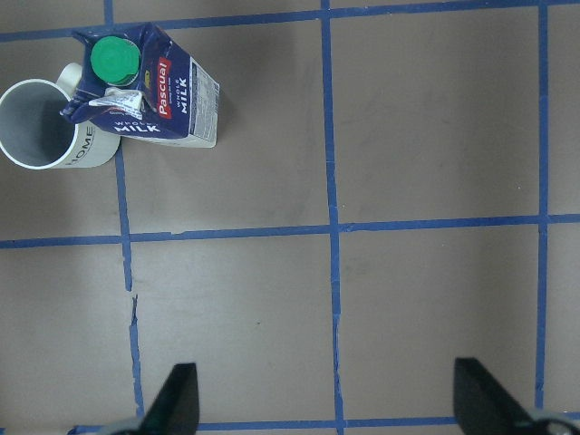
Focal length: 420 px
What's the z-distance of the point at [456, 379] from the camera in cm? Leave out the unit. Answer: 14.4
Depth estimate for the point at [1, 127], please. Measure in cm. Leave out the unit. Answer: 40.2
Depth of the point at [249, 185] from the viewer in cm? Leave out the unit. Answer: 48.4
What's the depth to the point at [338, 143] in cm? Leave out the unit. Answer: 47.6
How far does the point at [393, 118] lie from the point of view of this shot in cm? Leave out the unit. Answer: 47.1
